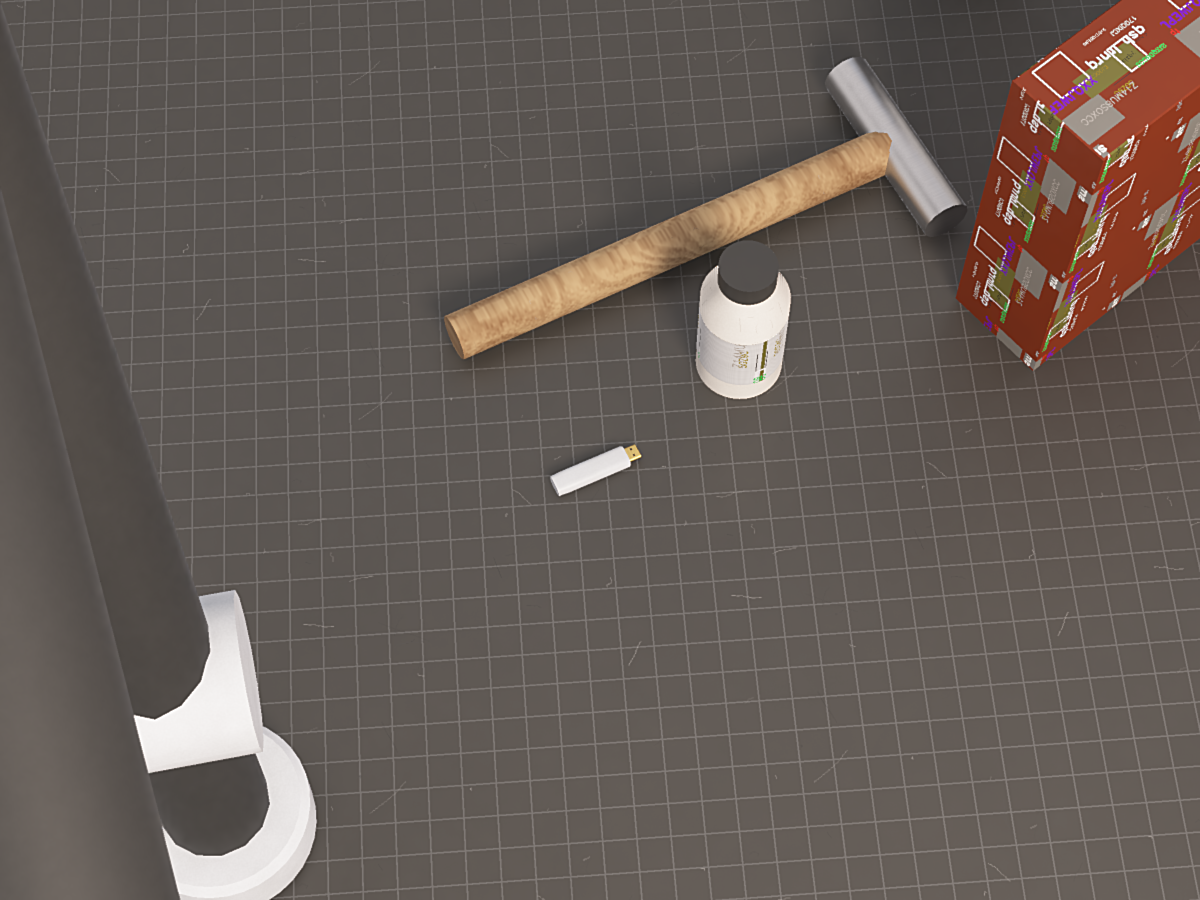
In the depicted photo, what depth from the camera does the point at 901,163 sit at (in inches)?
49.93

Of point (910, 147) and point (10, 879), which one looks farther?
point (910, 147)

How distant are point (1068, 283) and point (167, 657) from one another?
509mm

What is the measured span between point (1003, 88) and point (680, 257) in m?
0.223

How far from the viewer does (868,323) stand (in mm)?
1250

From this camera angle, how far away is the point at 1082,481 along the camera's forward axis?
3.958 feet

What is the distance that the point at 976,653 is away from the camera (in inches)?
45.78

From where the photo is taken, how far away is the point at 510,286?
1.261 metres

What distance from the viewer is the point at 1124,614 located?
1172 millimetres

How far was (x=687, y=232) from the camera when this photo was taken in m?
1.247

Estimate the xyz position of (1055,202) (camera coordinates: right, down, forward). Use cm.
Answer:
(21.8, -11.9, 111.6)

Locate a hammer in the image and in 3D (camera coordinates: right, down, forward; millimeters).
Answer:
[733, 216], at (72, -126, 1253)

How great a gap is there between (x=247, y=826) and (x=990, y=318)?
474 millimetres

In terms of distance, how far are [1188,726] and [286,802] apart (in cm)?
44.1

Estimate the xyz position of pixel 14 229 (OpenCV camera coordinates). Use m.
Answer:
(-0.171, -0.064, 0.680)

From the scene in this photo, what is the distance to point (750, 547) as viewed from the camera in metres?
1.190

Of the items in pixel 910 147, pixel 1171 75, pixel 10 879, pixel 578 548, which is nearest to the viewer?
pixel 10 879

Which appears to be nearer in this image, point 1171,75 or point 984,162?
point 1171,75
